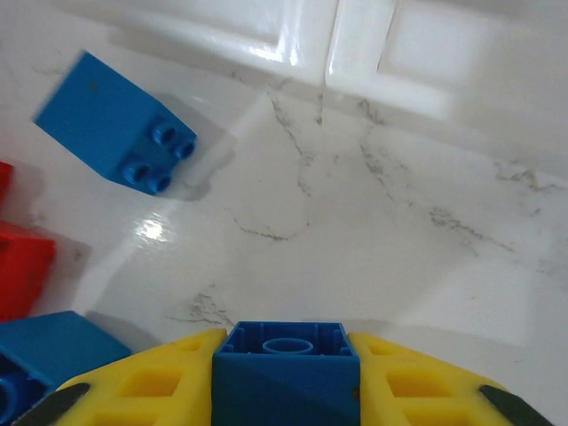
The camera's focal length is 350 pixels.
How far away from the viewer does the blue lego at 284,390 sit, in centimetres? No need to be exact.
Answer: 7 centimetres
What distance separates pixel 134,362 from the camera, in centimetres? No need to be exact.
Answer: 7 centimetres
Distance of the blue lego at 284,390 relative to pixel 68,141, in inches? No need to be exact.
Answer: 4 inches
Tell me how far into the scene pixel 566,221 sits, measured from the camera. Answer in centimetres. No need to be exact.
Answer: 12 centimetres
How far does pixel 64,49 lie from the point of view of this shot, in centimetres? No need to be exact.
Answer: 16 centimetres
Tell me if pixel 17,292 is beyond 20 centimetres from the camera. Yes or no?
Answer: no
